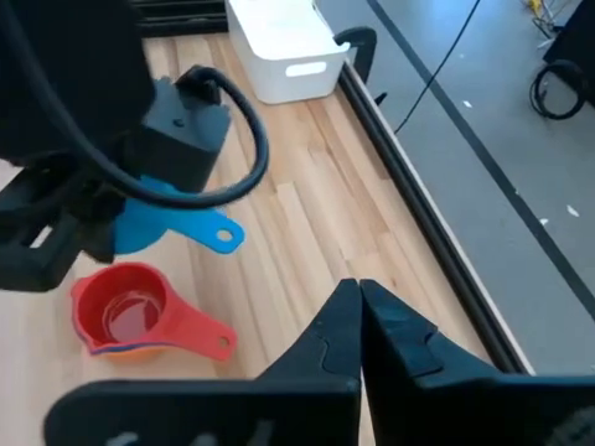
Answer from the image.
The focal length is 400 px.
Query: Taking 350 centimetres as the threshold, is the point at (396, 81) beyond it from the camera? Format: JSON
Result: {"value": false}
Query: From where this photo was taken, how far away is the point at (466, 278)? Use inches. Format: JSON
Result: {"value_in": 17.6}
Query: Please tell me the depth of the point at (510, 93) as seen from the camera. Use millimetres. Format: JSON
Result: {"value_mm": 2071}
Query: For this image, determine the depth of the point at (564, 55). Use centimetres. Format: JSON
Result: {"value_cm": 207.6}
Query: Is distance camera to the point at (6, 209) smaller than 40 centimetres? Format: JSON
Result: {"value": true}
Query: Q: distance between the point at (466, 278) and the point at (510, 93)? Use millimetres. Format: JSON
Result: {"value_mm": 2027}
